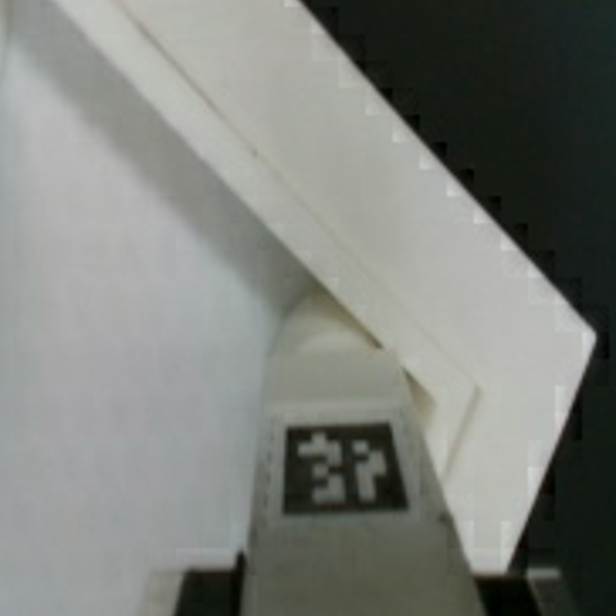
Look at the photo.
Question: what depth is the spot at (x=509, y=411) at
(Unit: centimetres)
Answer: 12.9

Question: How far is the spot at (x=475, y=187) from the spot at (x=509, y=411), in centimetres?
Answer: 3.9

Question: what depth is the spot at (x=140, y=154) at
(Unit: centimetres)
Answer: 14.6

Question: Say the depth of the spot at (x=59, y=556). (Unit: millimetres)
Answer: 162

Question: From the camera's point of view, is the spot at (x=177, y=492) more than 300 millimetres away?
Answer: No.

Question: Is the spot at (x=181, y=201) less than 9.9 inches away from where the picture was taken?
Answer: Yes.

